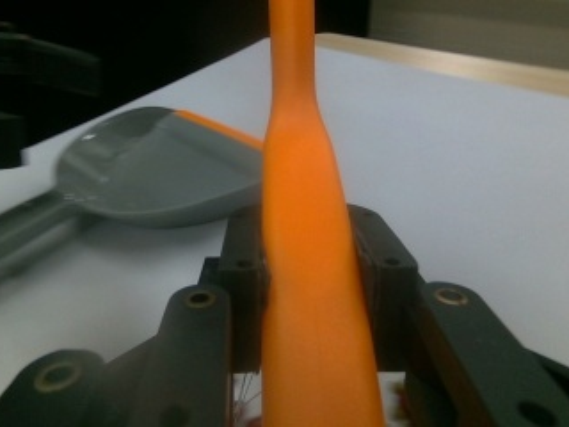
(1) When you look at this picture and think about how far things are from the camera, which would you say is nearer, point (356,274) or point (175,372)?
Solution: point (175,372)
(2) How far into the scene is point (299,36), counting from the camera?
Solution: ~3.9 inches
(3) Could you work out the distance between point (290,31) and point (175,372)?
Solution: ~3.3 inches
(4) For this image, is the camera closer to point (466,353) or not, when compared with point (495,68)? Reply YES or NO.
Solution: YES
